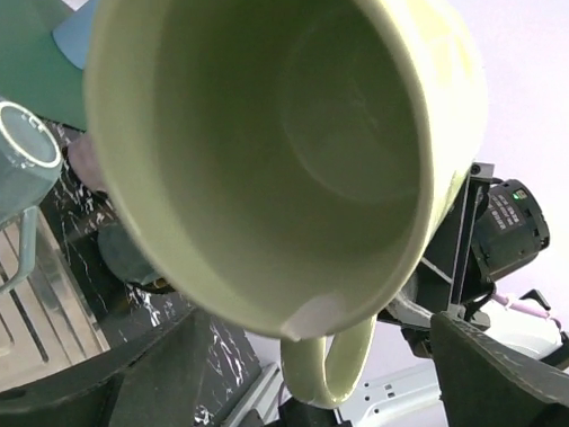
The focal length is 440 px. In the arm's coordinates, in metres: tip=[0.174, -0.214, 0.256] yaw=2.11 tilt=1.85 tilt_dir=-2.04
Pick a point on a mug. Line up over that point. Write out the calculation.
Mug: at (14, 159)
Where the gripper would land: left of the picture
Error right in the picture ≈ -0.134 m (measured in the arm's xy plane; from this camera angle, the point appears right of the landing spot)
Error up in the picture ≈ 0.133 m
Picture right, in the arm's axes = (cos(yaw), sin(yaw)) = (cos(2.11), sin(2.11)) = (-0.513, 0.858)
Picture up, in the arm's axes = (-sin(yaw), cos(yaw)) = (-0.858, -0.513)
Move = error right · picture right + error up · picture up = -0.134 · (-0.513, 0.858) + 0.133 · (-0.858, -0.513) = (-0.045, -0.183) m
Goal = tip + move = (0.174, -0.214) + (-0.045, -0.183) = (0.129, -0.397) m
Length of the move = √((-0.045)² + (-0.183)²) = 0.188 m
Lined up to begin with (within 0.02 m)? 0.188 ≥ 0.02, so no
